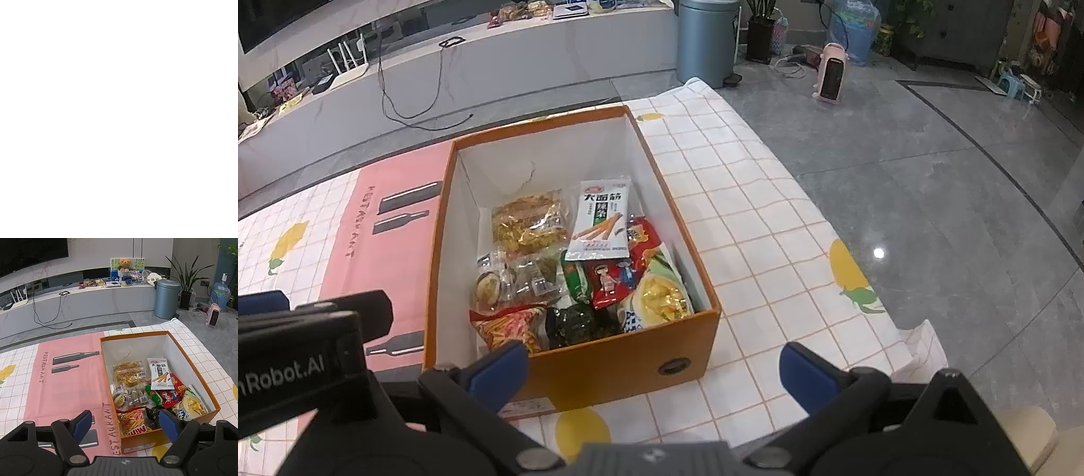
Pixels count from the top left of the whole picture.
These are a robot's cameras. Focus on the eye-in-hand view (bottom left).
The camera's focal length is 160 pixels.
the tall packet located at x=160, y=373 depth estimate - 43.9 centimetres
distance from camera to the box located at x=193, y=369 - 35.9 centimetres
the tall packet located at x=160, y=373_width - 5.7 centimetres
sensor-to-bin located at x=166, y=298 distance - 139.3 centimetres
